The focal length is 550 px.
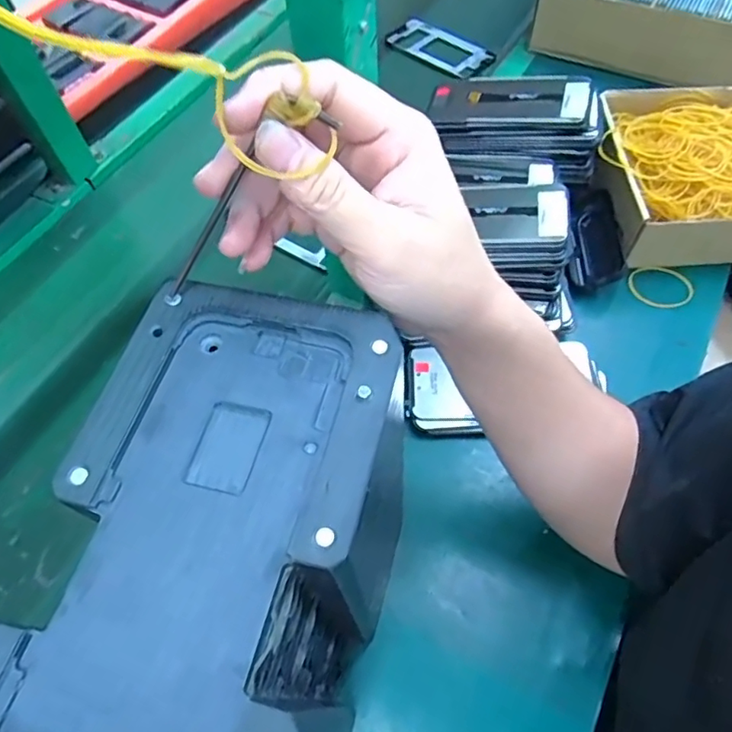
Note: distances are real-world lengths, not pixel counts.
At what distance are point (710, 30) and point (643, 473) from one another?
63.4 cm

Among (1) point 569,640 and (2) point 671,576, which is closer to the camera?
(2) point 671,576

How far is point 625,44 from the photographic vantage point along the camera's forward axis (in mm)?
764

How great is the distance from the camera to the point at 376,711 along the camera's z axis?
0.381m

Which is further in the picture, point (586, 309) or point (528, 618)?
point (586, 309)

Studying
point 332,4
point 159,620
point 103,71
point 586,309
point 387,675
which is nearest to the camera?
point 159,620

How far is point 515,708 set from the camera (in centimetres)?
37.9

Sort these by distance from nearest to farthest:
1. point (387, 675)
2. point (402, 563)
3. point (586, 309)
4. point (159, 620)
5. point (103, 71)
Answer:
point (159, 620)
point (387, 675)
point (402, 563)
point (586, 309)
point (103, 71)

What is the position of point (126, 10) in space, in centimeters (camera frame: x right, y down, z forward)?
(-33.2, -49.5, 76.9)

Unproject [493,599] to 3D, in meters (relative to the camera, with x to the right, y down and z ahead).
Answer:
(0.098, 0.179, 0.423)

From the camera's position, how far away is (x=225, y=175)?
20.3 cm

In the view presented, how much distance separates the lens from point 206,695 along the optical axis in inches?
6.59

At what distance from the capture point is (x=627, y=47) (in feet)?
2.527

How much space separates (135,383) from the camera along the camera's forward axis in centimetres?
22.3

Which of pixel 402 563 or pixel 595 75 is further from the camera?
pixel 595 75

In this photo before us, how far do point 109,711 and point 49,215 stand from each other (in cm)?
63.5

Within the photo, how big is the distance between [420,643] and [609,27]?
787 mm

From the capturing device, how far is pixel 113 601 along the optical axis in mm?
183

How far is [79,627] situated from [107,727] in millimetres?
31

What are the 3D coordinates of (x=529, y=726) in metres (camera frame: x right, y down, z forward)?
(0.110, 0.243, 0.373)

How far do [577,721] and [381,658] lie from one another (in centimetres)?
13.6

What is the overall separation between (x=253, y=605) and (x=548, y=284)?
38.2 centimetres

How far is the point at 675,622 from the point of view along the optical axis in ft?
1.015
